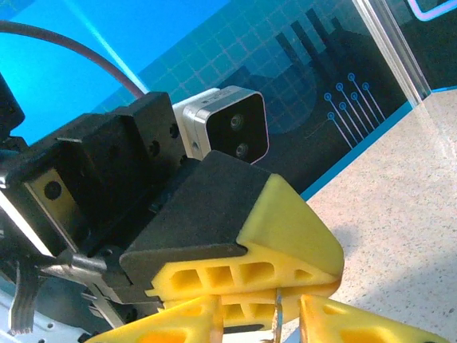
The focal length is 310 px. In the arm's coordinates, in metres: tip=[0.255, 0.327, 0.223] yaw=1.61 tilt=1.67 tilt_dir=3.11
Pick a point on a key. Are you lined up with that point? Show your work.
Key: pixel (277, 313)
Spot straight below the gripper: (261, 310)
Offset right in the picture ≈ -0.001 m
Offset up in the picture ≈ 0.010 m
Picture right, in the arm's axes = (cos(yaw), sin(yaw)) = (cos(1.61), sin(1.61)) = (-0.039, 0.999)
Picture up, in the arm's axes = (-sin(yaw), cos(yaw)) = (-0.999, -0.039)
Move = offset right × picture right + offset up × picture up = -0.001 × (-0.039, 0.999) + 0.010 × (-0.999, -0.039) = (-0.010, -0.001) m
New position = tip + move = (0.255, 0.327) + (-0.010, -0.001) = (0.245, 0.326) m
Distance to move = √((-0.010)² + (-0.001)²) = 0.010 m
Lined up (within 0.02 m)? 0.010 < 0.02, so yes
